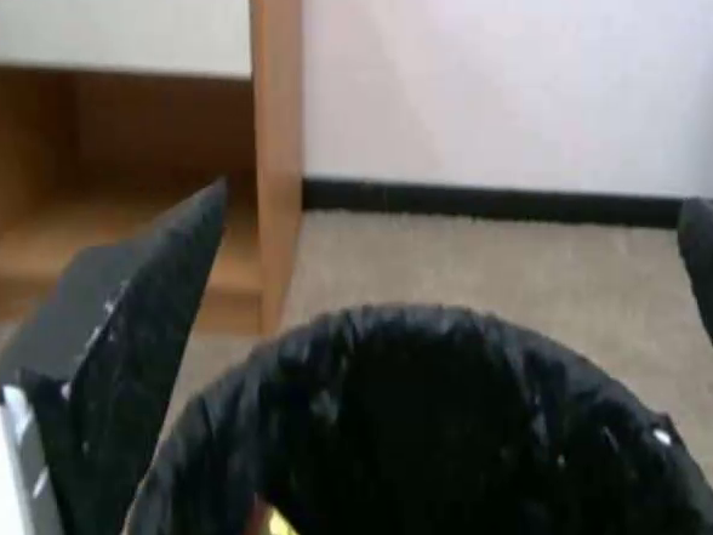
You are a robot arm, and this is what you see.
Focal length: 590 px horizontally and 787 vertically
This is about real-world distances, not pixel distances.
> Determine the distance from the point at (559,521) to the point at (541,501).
0.013m
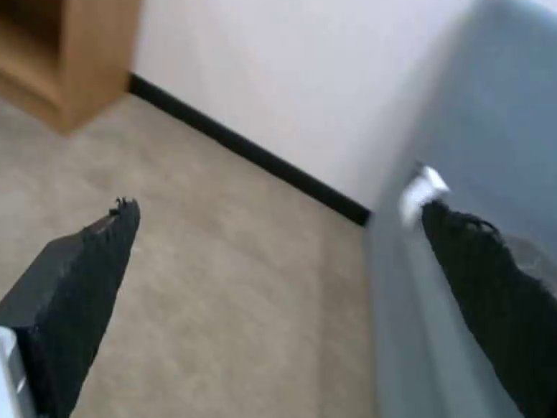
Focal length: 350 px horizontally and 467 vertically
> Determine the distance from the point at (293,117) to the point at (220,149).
0.235m
